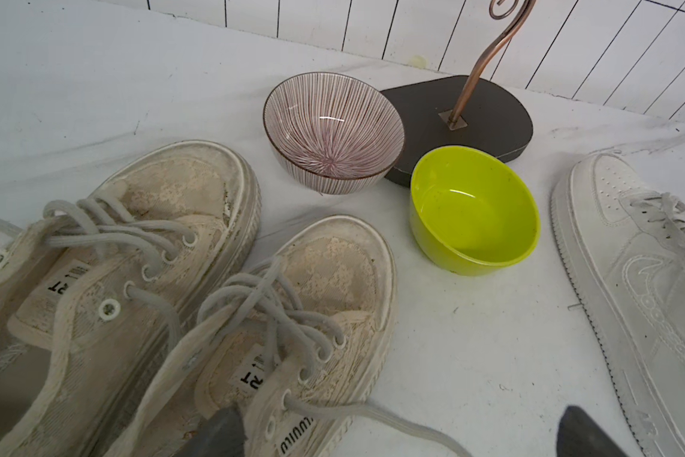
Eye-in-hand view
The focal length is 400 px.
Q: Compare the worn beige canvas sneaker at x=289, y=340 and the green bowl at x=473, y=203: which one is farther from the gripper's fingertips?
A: green bowl
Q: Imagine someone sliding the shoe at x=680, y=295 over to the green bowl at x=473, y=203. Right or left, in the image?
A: left
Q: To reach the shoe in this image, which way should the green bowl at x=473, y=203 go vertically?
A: down
